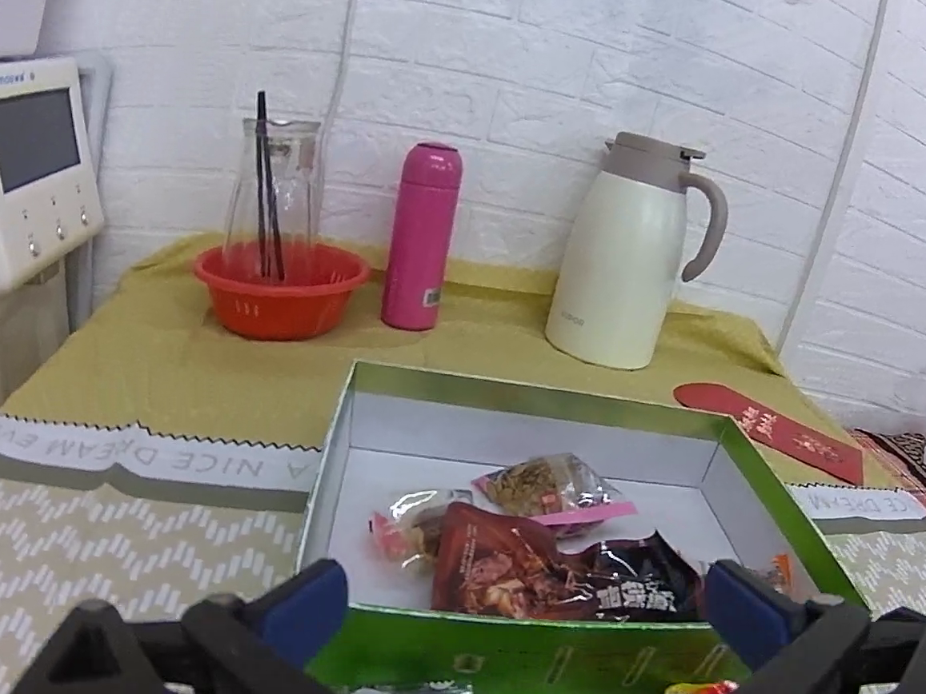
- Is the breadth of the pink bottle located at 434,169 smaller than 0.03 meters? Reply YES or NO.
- NO
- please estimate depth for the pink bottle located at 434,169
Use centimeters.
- about 55.1 centimeters
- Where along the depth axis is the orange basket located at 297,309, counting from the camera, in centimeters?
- about 50.5 centimeters
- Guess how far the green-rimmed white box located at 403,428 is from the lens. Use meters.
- about 0.400 meters
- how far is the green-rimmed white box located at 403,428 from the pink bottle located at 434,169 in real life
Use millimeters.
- about 298 millimeters
